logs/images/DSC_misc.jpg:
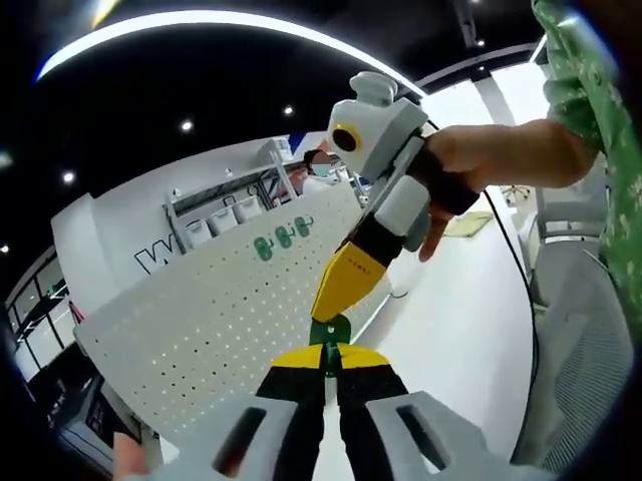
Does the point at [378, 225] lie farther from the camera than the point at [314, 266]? No.
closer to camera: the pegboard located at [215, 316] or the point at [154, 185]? The pegboard located at [215, 316].
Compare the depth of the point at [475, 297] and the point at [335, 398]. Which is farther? The point at [475, 297].
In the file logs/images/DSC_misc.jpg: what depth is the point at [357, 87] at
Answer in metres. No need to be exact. 0.13 m.
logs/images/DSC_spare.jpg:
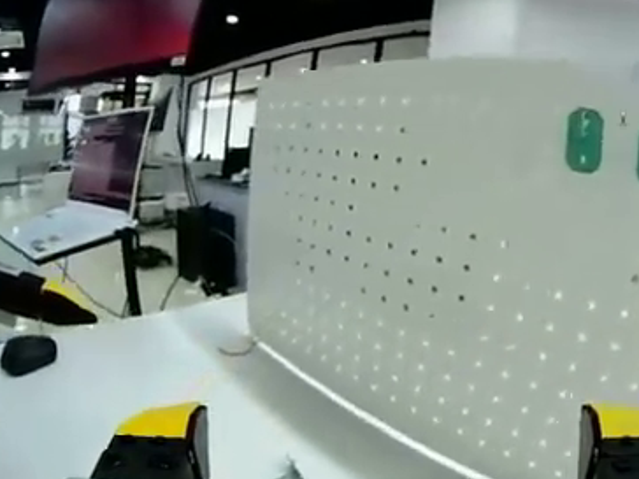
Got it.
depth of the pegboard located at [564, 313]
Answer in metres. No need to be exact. 0.22 m.
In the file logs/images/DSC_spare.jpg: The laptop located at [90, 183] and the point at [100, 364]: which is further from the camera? The laptop located at [90, 183].
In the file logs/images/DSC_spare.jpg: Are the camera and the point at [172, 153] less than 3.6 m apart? No.
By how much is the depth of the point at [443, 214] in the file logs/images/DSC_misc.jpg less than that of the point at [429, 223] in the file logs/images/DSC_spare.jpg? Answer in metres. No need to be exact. 0.11 m.
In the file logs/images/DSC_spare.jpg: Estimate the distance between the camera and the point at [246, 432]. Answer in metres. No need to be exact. 0.35 m.
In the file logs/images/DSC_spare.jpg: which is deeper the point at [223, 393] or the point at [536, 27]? The point at [536, 27].
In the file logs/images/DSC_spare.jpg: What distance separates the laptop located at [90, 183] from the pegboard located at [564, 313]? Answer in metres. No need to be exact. 0.95 m.
